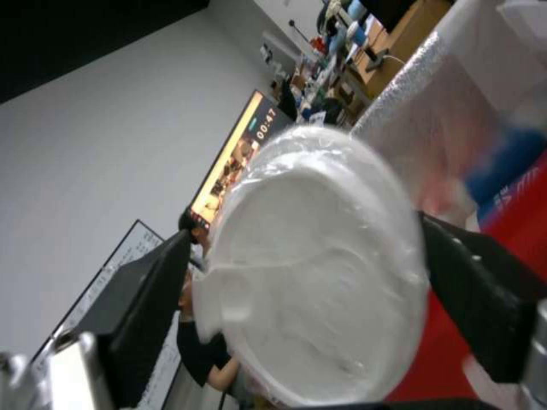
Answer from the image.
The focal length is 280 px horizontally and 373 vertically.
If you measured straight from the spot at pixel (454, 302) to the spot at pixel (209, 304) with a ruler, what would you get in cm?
approx. 9.2 cm
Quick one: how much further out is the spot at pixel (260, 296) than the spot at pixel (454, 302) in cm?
approx. 2.2 cm
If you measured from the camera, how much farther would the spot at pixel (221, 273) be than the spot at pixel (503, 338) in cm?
approx. 4.4 cm
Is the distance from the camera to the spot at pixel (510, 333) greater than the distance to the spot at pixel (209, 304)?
no
